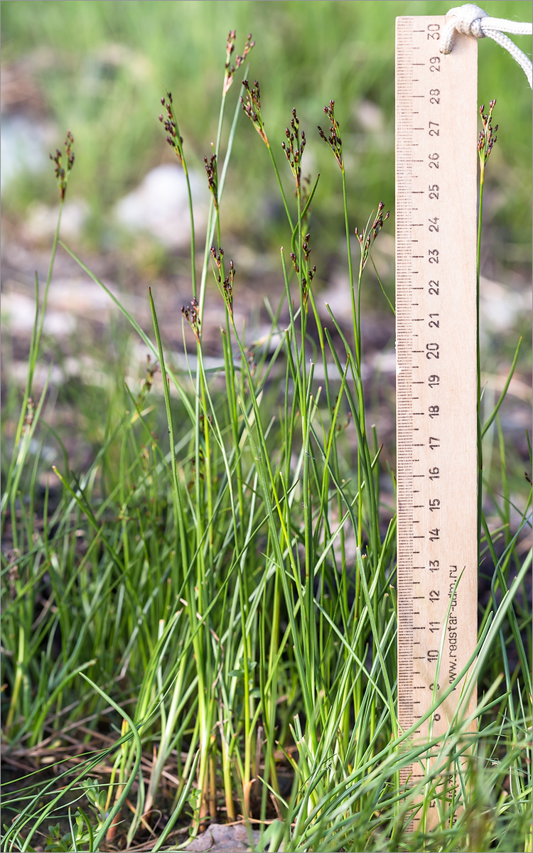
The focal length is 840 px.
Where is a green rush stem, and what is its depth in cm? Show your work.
Location: (308, 485)
Edge pixels: (299, 186), (312, 698)
Span in the image = sqrt((312 - 299)^2 + (698 - 186)^2) = 512 px
Real span ≈ 16.2 cm
Depth = focal length * real span / span in the image = 840 * 16.2 / 512 = 26.6 cm
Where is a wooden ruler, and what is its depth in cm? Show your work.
Location: (438, 362)
Edge pixels: (431, 822), (438, 22)
Span in the image = sqrt((438 - 431)^2 + (822 - 22)^2) = 800 px
Real span ≈ 26.7 cm
Depth = focal length * real span / span in the image = 840 * 26.7 / 800 = 28.0 cm
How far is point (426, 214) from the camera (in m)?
0.281
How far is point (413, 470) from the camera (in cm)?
28.3
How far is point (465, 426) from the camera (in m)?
0.283
